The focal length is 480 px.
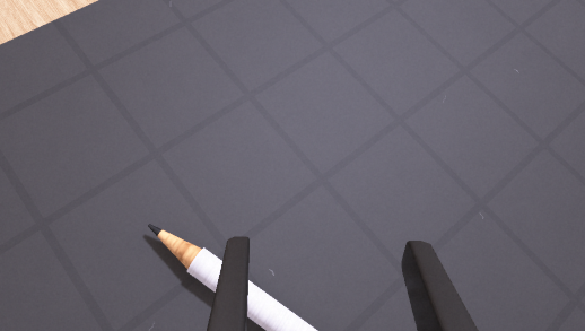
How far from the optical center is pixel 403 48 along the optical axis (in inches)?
9.52

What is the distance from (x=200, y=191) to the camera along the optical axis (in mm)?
191

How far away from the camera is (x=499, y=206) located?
21.6 centimetres

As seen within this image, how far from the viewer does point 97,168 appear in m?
0.186

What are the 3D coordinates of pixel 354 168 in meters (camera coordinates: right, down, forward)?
(0.026, 0.001, 0.209)

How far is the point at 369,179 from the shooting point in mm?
209

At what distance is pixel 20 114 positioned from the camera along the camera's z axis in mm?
188

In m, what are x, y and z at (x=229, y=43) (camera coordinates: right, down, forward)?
(-0.029, -0.057, 0.222)

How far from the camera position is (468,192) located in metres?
0.216

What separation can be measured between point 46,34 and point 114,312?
124mm

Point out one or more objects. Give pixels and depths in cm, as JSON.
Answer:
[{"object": "pen", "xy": [280, 321], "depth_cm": 16.9}]

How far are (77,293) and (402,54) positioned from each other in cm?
17.8

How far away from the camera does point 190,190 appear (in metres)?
0.190
